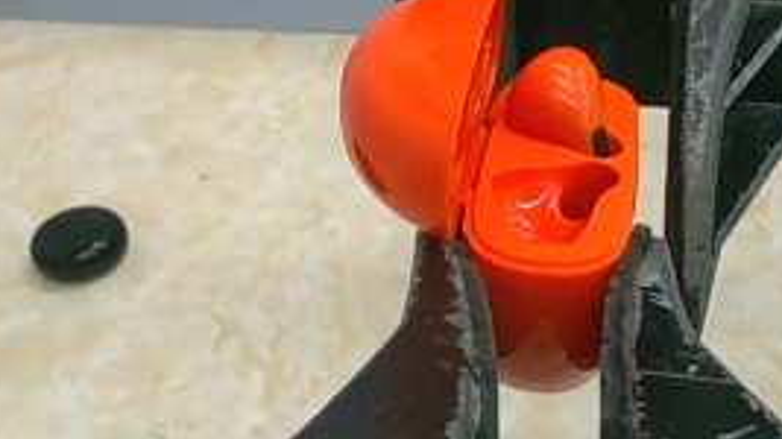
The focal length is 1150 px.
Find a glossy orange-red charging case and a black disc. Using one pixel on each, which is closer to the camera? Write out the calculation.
Glossy orange-red charging case: pixel (522, 171), depth ≈ 14.3 cm
Black disc: pixel (80, 244), depth ≈ 59.6 cm
Compare the depths: 14.3 < 59.6
Answer: glossy orange-red charging case
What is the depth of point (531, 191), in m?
0.142
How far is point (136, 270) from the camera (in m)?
0.602
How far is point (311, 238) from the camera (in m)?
0.623
